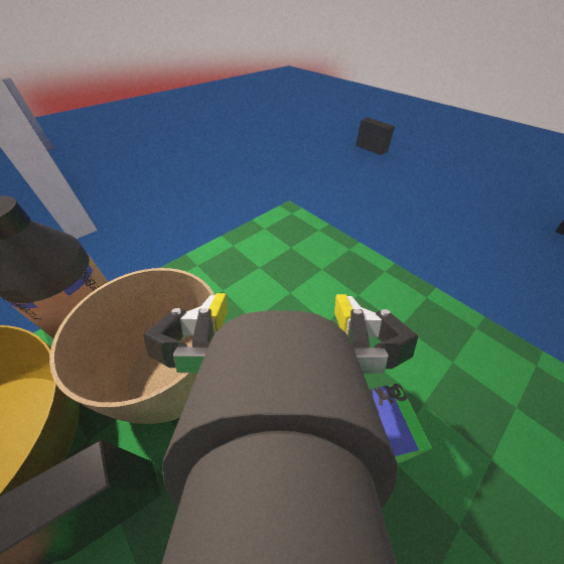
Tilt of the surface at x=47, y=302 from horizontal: 90°
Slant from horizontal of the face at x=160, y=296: 85°
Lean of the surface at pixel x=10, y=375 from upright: 36°
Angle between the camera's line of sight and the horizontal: 49°
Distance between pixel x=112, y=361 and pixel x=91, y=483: 10.8 cm
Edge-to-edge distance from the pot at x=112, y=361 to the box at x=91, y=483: 1.4 cm
